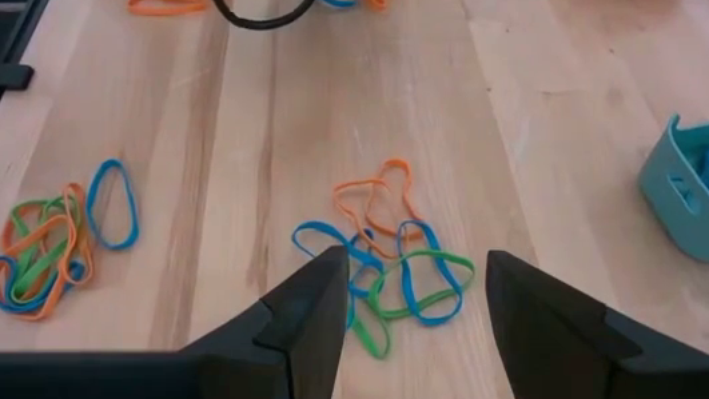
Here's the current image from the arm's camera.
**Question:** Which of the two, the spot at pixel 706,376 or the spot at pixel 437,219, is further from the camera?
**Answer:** The spot at pixel 437,219

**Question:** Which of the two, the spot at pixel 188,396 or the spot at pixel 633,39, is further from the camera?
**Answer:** The spot at pixel 633,39

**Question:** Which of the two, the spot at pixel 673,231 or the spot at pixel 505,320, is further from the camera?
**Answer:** The spot at pixel 673,231

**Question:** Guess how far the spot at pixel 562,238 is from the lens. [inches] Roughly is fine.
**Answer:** 12 inches

